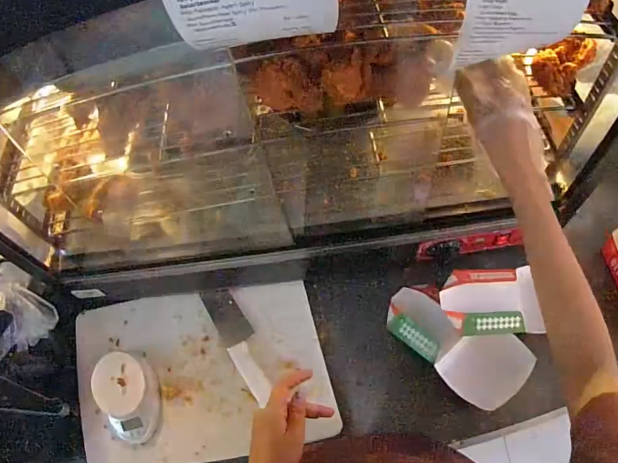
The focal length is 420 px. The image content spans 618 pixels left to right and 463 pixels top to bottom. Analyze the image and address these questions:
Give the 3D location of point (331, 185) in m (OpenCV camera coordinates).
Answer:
(0.033, -0.069, 0.612)

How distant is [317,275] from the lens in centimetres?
67.3

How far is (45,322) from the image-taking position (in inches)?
23.38

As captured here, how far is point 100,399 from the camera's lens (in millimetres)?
560

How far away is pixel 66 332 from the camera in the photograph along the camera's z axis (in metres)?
0.61

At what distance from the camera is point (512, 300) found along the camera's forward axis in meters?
0.56

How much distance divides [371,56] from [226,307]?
441 millimetres

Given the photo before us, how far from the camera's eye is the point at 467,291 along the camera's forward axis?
572 millimetres

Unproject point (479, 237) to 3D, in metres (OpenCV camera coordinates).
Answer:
(0.253, 0.010, 0.583)

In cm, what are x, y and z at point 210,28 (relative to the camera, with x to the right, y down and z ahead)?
(-5.3, -10.3, 19.0)

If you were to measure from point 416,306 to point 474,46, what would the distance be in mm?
454

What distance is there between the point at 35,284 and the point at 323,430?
528mm

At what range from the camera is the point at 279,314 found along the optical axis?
643 millimetres

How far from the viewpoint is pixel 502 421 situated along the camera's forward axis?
1.689 feet

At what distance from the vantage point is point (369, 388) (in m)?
0.59
